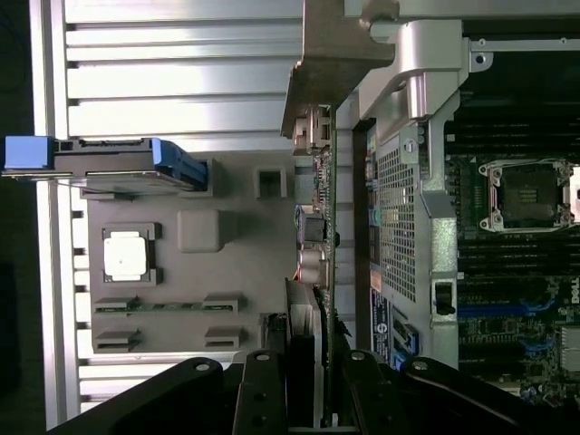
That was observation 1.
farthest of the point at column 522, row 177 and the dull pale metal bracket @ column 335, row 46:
The point at column 522, row 177.
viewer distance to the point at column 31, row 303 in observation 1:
128 centimetres.
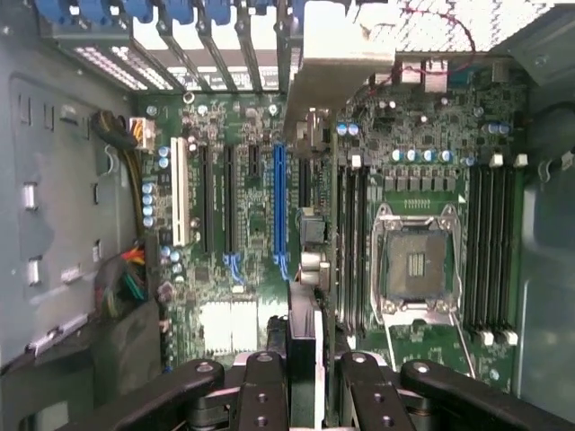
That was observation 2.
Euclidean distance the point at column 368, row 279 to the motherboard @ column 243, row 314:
11 centimetres.
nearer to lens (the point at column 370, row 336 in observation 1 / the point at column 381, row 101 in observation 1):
The point at column 381, row 101 in observation 1.
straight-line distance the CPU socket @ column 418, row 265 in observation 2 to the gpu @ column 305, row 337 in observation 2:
21 centimetres.
